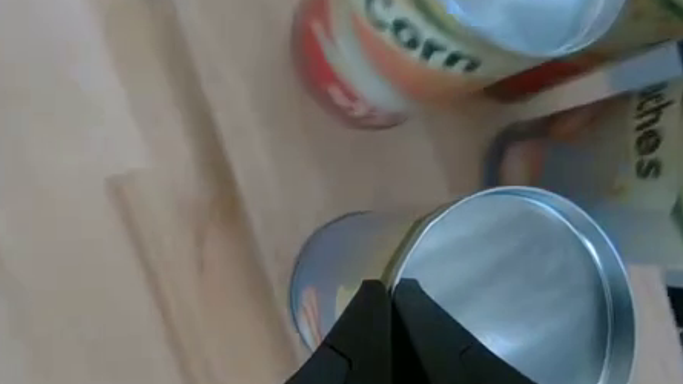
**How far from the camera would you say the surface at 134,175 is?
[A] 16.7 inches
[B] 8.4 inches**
B

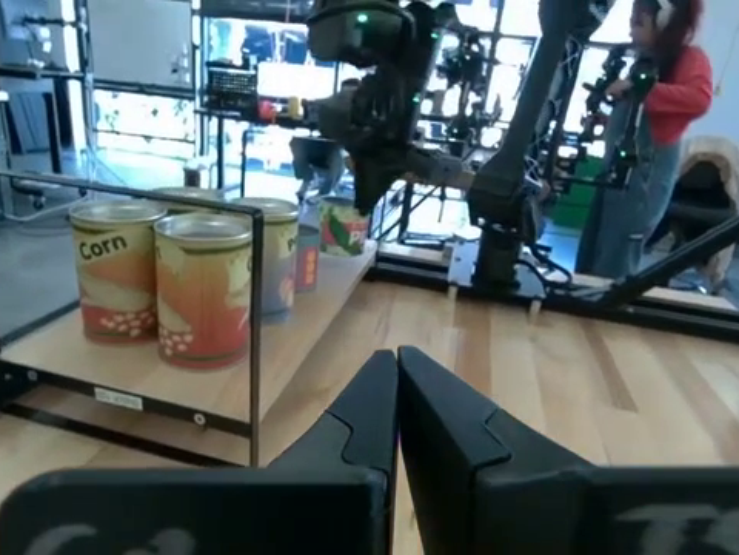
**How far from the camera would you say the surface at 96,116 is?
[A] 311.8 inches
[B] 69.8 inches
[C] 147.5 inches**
C

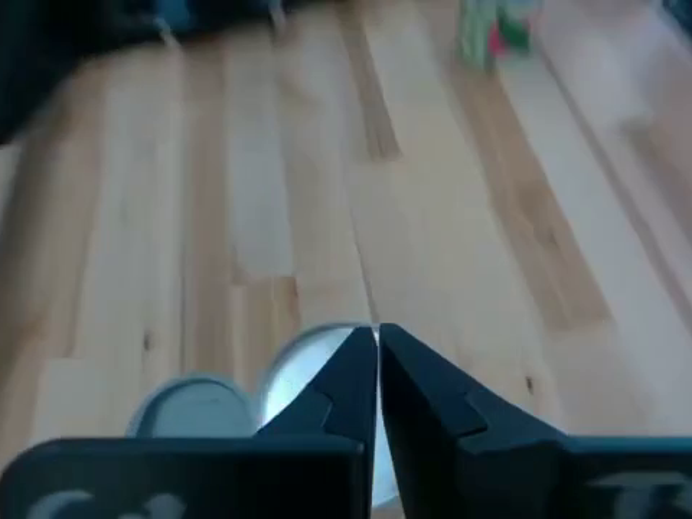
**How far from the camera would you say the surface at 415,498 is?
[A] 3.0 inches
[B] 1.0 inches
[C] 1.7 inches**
A

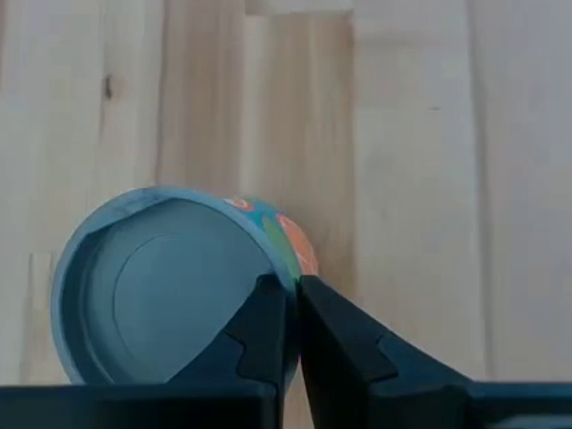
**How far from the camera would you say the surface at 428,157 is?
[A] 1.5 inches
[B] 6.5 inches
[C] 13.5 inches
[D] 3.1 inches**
B

